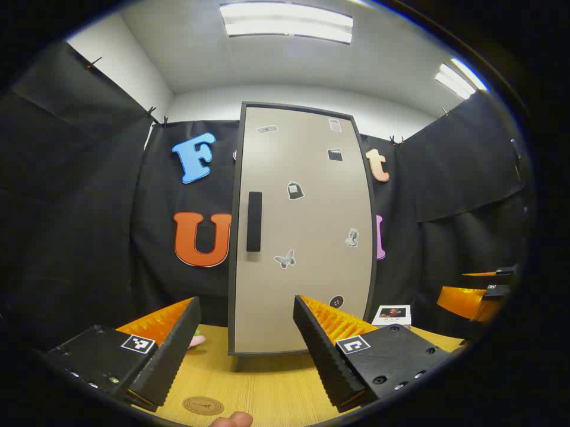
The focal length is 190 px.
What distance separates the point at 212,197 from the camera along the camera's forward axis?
0.877 m

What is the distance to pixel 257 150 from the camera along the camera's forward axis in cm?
45.9

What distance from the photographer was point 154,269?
0.718 metres

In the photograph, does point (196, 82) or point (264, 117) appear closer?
point (264, 117)

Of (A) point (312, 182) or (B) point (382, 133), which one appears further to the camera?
(B) point (382, 133)

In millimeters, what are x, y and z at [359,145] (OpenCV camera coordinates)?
(242, -238, 533)

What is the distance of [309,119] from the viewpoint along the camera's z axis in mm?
529

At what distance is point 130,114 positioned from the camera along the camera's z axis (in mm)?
623

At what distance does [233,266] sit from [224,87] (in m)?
2.080

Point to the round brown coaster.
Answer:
[203,406]

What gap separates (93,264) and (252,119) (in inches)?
35.62

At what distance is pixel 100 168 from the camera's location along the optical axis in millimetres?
511

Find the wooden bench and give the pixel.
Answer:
(260, 385)

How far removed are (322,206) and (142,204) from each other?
0.853 metres

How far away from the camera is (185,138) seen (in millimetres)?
931

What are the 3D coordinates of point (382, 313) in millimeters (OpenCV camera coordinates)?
(422, 451, 604)

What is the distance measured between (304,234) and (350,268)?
0.156m

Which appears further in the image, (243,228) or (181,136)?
(181,136)

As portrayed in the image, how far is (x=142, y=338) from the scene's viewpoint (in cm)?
5.5
